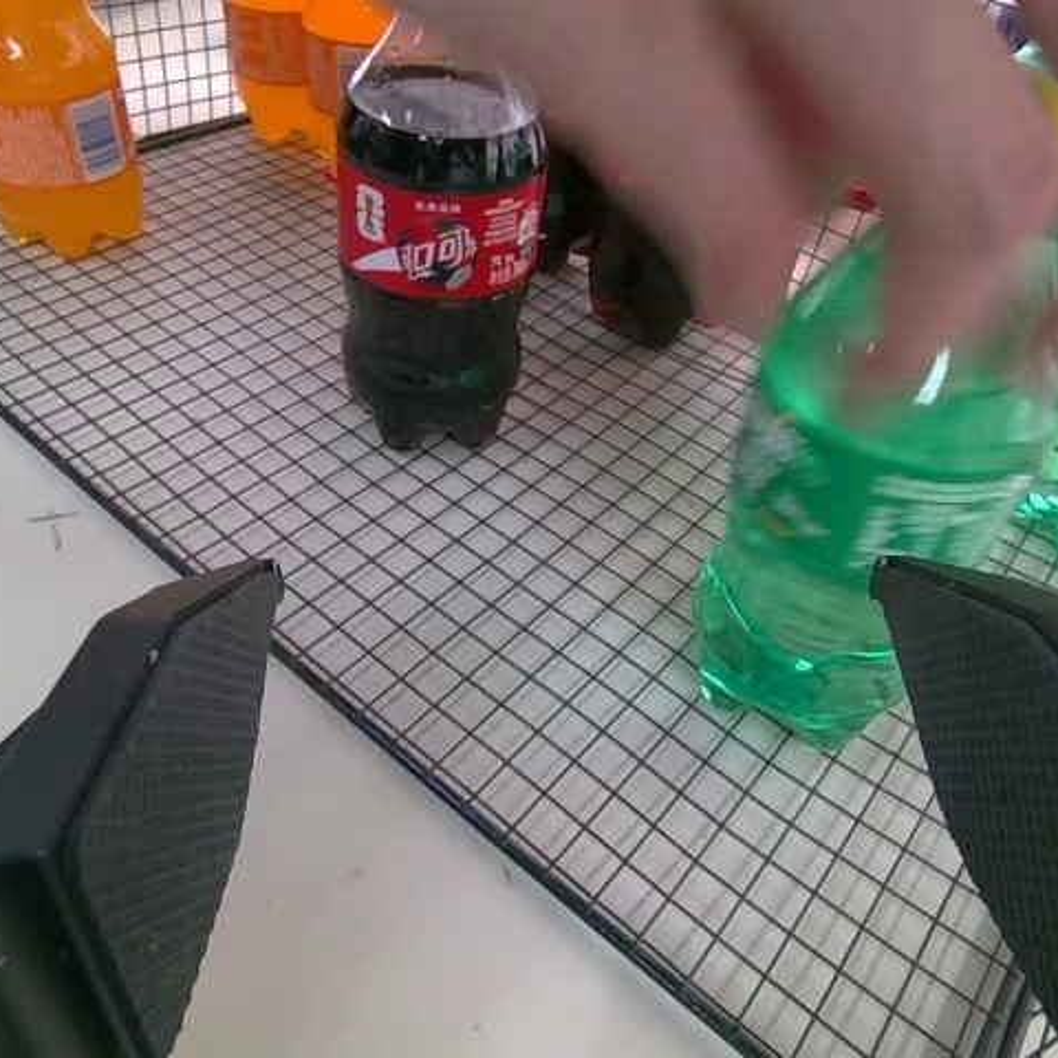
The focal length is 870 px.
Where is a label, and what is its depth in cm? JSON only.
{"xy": [51, 144], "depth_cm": 32.9}
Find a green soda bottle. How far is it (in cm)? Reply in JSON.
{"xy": [838, 486], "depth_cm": 17.0}
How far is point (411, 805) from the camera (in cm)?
21.5
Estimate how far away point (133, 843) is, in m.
0.06
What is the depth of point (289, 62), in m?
0.42
